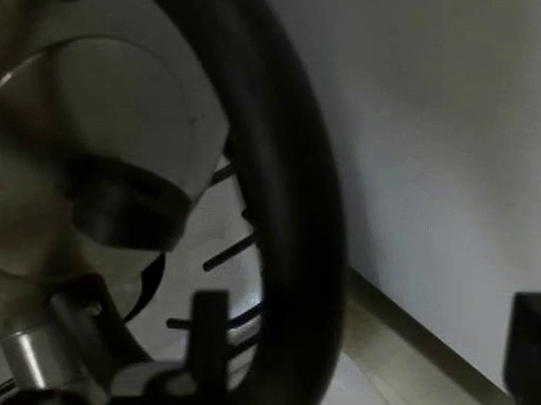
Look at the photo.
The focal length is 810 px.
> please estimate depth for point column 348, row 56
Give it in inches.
The camera is separated from point column 348, row 56 by 22.8 inches.
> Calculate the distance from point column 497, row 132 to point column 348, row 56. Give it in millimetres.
The real-world distance between point column 497, row 132 and point column 348, row 56 is approximately 132 millimetres.
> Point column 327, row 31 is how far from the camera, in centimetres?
The range from the camera to point column 327, row 31 is 58.2 centimetres.
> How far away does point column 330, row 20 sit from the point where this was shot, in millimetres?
The distance from the camera to point column 330, row 20 is 574 millimetres.
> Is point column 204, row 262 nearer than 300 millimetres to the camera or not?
No.
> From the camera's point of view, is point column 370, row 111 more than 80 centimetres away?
No.
